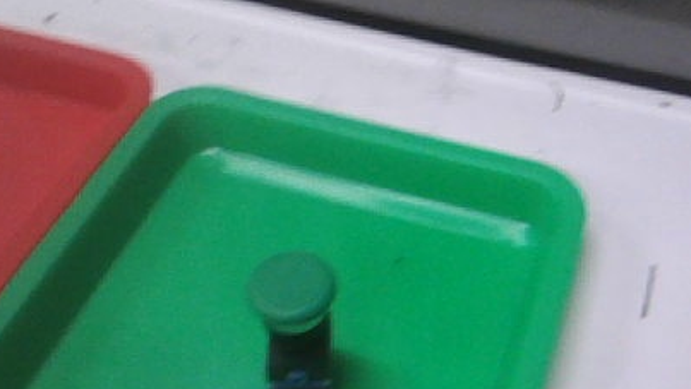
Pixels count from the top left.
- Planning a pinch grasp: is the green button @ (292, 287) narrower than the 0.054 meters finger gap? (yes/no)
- yes
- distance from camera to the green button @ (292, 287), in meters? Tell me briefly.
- Estimated at 0.36 meters.
